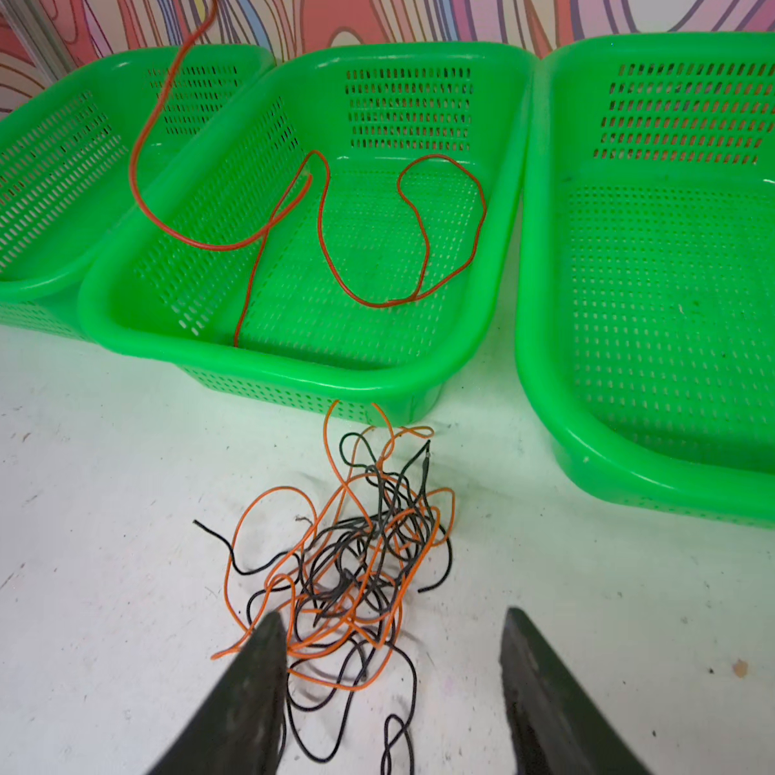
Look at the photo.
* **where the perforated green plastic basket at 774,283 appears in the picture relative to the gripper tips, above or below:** Above
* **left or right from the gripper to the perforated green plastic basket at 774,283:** Right
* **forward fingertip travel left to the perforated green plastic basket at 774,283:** 10 inches
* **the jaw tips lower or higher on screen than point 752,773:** Higher
